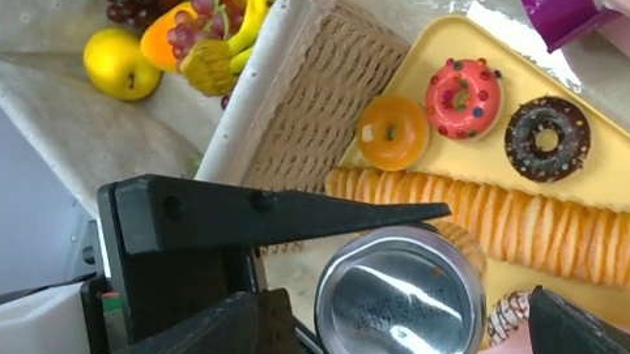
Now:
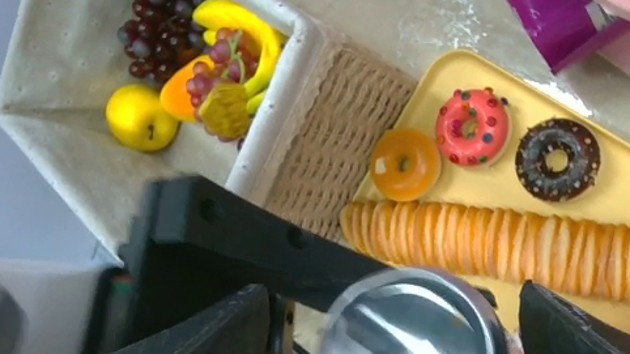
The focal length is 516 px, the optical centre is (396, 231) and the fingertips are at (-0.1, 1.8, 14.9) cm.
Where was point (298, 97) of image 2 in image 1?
[283, 64]
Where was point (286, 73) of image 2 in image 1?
[271, 40]
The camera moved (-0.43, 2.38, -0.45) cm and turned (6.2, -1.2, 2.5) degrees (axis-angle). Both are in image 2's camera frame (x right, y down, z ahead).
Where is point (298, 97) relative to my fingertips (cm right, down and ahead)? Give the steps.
In image 1: (283, 64)
Lens distortion: small
Without the rotation = (283, 64) rotated by (-6.2, 1.2, -2.5) degrees = (292, 129)
Parallax in y = 129 - 97 = 32 px
Pixels from centre = 129 - 231 = -102 px
Depth = (focal length × move down - pixels from centre × move ahead) / parallax = (516 × 2.38 - (-102) × (-0.45)) / 32 = (1228.08 - 45.9) / 32 = 1182.18 / 32 = 36.9 cm
Right of the camera = (x - centre x) × depth / focal length = (298 - 396) × 36.9 / 516 = -7.0 cm
Down from the camera = (y - centre y) × depth / focal length = (97 - 231) × 36.9 / 516 = -9.6 cm
Offset = (right, down, depth) - fingertips = (-7.0, -9.6, 36.9) - (-0.1, 1.8, 14.9) = (-6.9, -11.4, 22.0) cm
Between the fingers? no
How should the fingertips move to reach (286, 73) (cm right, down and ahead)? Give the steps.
In image 1: (271, 40)
Lens distortion: small
Without the rotation = (271, 40) rotated by (-6.2, 1.2, -2.5) degrees = (280, 107)
Parallax in y = 107 - 73 = 34 px
Pixels from centre = 107 - 231 = -124 px
Depth = (focal length × move down - pixels from centre × move ahead) / parallax = (516 × 2.38 - (-124) × (-0.45)) / 34 = (1228.08 - 55.8) / 34 = 1172.28 / 34 = 34.5 cm
Right of the camera = (x - centre x) × depth / focal length = (286 - 396) × 34.5 / 516 = -7.4 cm
Down from the camera = (y - centre y) × depth / focal length = (73 - 231) × 34.5 / 516 = -10.6 cm
Offset = (right, down, depth) - fingertips = (-7.4, -10.6, 34.5) - (-0.1, 1.8, 14.9) = (-7.3, -12.4, 19.6) cm
Between the fingers? no
